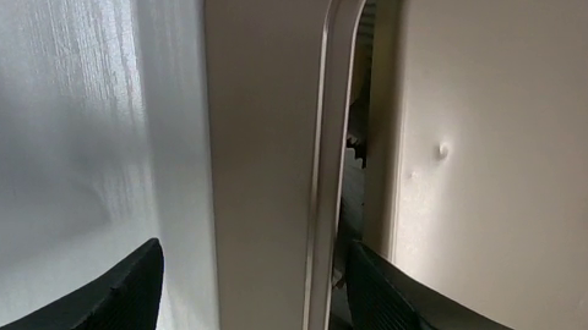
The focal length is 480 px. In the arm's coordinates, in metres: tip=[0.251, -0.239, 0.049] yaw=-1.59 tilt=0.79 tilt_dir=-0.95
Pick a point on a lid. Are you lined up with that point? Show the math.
Lid: pixel (512, 108)
Going straight down, the gripper lands at: (190, 211)
Error right in the picture ≈ 0.088 m
Error up in the picture ≈ 0.038 m
Picture right, in the arm's axes = (cos(yaw), sin(yaw)) = (cos(-1.59), sin(-1.59)) = (-0.019, -1.000)
Picture up, in the arm's axes = (-sin(yaw), cos(yaw)) = (1.000, -0.019)
Move = error right × picture right + error up × picture up = 0.088 × (-0.019, -1.000) + 0.038 × (1.000, -0.019) = (0.036, -0.089) m
New position = tip + move = (0.251, -0.239) + (0.036, -0.089) = (0.287, -0.328) m
Distance to move = √(0.036² + (-0.089)²) = 0.096 m
Lined up (within 0.02 m)? 0.096 ≥ 0.02, so no
